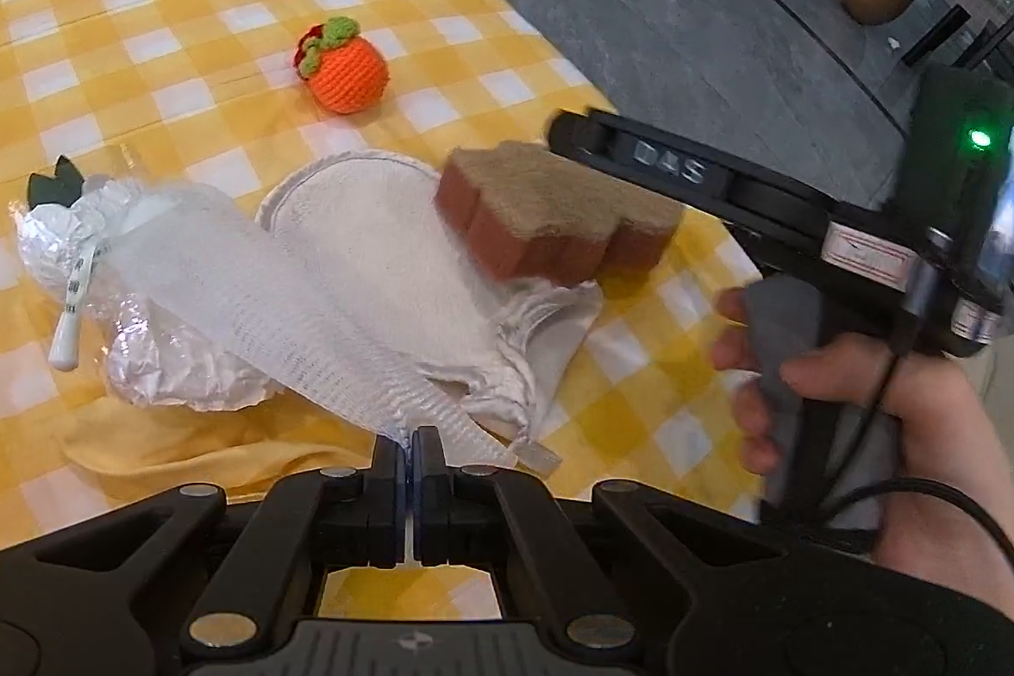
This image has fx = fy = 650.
Query: For a vector drawn from the brown sponge to the crocheted orange fruit at (x=347, y=77) in image coordinates, does its horizontal component point left or right?
Result: Left
Query: Using column numbers that increase to the right, is the column of the brown sponge the bigger number compared with the crocheted orange fruit at (x=347, y=77)?
Result: Yes
Query: Counting pixel rows from the top of the image, which of the crocheted orange fruit at (x=347, y=77) or the brown sponge has the lower row index?
Result: The crocheted orange fruit
